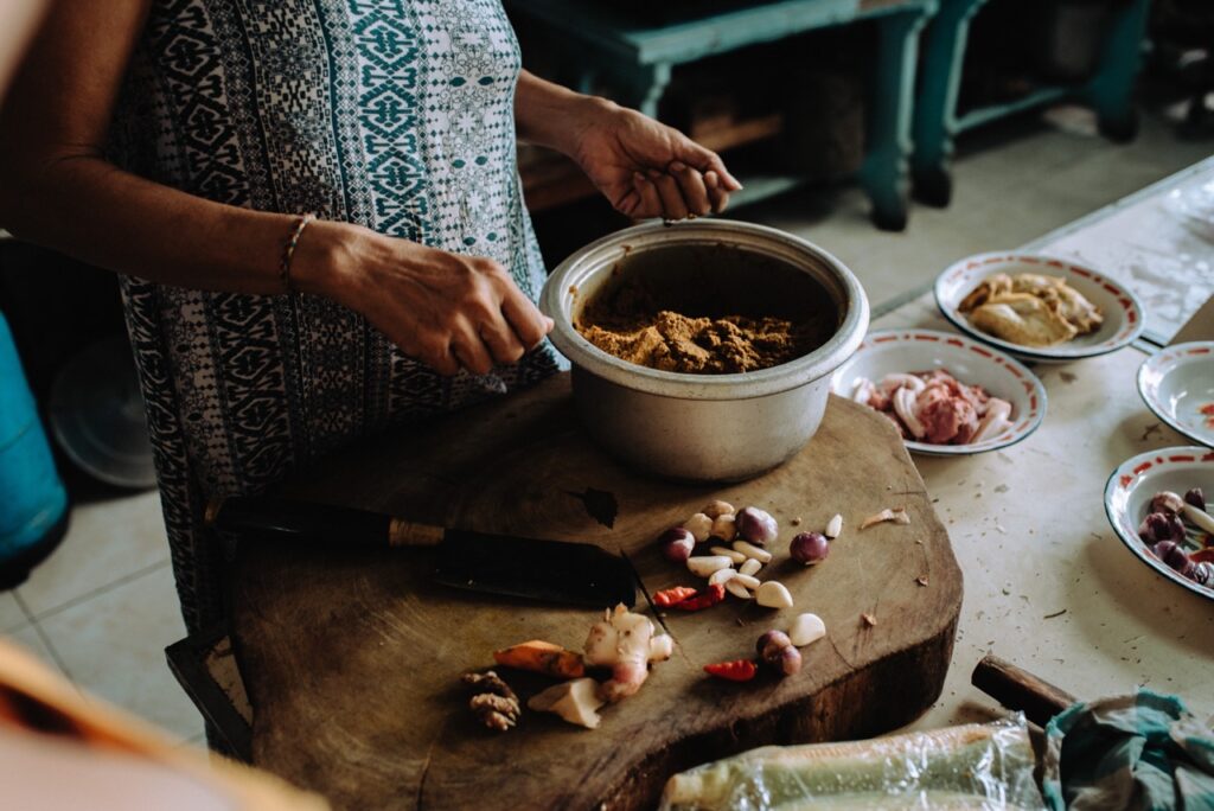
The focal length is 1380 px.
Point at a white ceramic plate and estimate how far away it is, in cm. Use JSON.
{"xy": [962, 368], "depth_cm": 131.7}
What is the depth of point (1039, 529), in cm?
113.9
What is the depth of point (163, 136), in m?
1.00
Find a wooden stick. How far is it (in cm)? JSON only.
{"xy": [1020, 690], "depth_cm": 97.5}
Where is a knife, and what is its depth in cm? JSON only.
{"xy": [449, 547], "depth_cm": 99.6}
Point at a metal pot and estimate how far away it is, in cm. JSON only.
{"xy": [705, 402], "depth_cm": 99.8}
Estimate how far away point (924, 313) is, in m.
1.44
